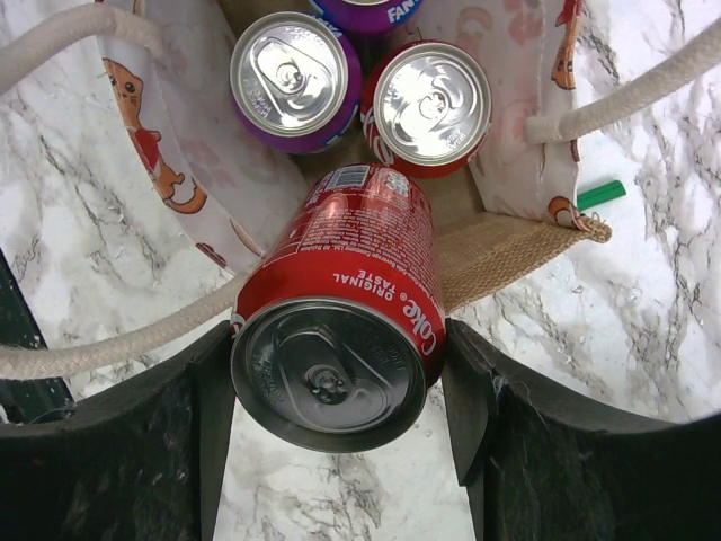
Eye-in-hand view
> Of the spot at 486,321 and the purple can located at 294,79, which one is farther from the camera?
The spot at 486,321
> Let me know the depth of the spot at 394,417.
12 centimeters
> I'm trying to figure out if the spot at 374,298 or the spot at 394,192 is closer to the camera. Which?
The spot at 374,298
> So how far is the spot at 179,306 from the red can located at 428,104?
25 centimeters
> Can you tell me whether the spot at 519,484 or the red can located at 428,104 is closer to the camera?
The spot at 519,484
